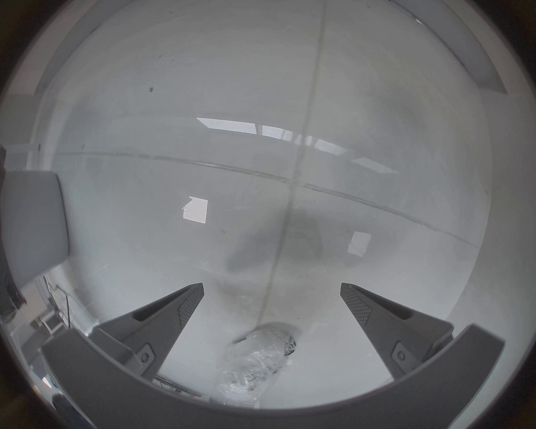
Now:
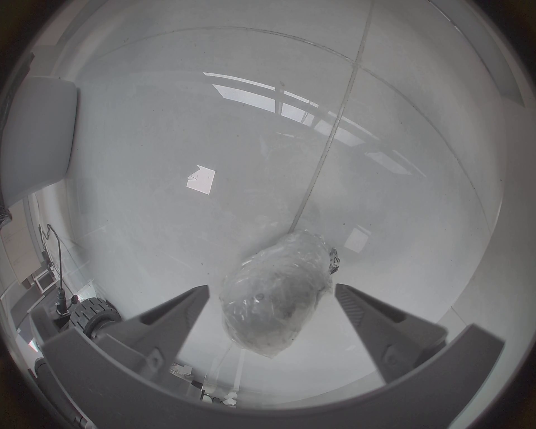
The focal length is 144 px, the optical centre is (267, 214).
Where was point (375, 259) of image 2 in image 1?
[338, 319]
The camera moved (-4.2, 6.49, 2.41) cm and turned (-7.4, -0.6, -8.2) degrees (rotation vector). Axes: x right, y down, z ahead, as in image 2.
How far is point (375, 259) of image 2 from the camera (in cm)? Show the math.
Match in image 1: (338, 319)
Lens distortion: too large to triangulate
Depth ~ 11.9 cm
